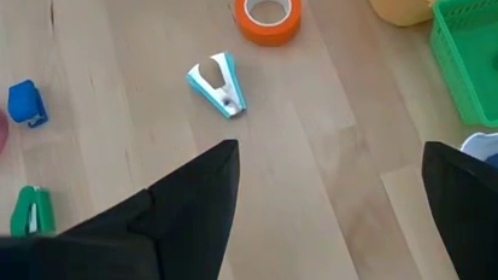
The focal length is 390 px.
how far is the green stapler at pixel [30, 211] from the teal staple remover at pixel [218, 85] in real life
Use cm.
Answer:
17.9 centimetres
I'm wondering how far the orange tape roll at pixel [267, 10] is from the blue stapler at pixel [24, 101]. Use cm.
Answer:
22.5 centimetres
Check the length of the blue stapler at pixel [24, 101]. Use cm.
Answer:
3.9 centimetres
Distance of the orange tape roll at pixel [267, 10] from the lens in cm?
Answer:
37.9 centimetres
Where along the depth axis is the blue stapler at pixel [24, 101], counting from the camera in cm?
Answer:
32.8 centimetres
